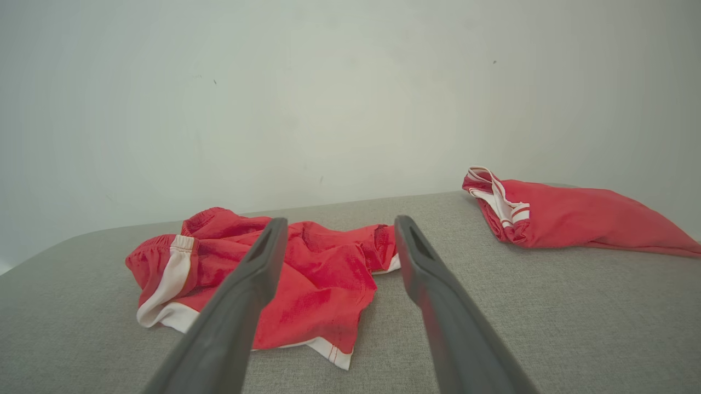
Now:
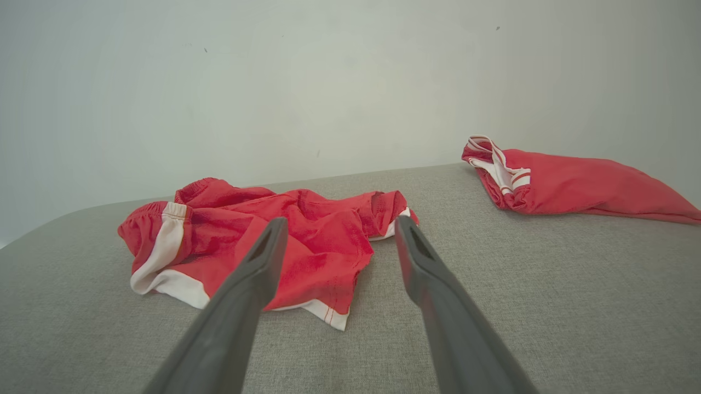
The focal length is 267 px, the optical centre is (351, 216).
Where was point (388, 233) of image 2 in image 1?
[391, 267]
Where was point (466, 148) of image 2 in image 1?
[467, 178]
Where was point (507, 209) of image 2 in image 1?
[508, 242]
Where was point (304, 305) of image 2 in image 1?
[308, 343]
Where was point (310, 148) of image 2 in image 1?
[314, 174]
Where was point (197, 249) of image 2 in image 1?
[203, 281]
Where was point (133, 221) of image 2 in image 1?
[142, 254]
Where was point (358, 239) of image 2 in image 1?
[362, 274]
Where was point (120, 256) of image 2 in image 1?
[126, 285]
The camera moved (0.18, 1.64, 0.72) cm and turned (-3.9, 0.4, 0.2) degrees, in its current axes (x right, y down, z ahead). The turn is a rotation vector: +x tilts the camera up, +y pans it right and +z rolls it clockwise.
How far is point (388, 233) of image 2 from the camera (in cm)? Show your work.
In image 1: (391, 267)
Lens distortion: small
Corrected for the turn = (391, 267) rotated by (3.9, -0.4, -0.2) degrees = (389, 248)
Parallax in y = 248 - 233 = 15 px
Pixels from centre = 248 - 216 = 32 px
Depth = (focal length * move down - pixels from centre * move ahead) / parallax = (267 * 1.64 - 32 * 0.72) / 15 = (437.88 - 23.04) / 15 = 414.84 / 15 = 27.7 cm
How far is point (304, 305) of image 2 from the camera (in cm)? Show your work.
In image 1: (308, 343)
Lens distortion: small
Corrected for the turn = (308, 343) rotated by (3.9, -0.4, -0.2) degrees = (308, 322)
Parallax in y = 322 - 305 = 17 px
Pixels from centre = 322 - 216 = 106 px
Depth = (focal length * move down - pixels from centre * move ahead) / parallax = (267 * 1.64 - 106 * 0.72) / 17 = (437.88 - 76.32) / 17 = 361.56 / 17 = 21.3 cm
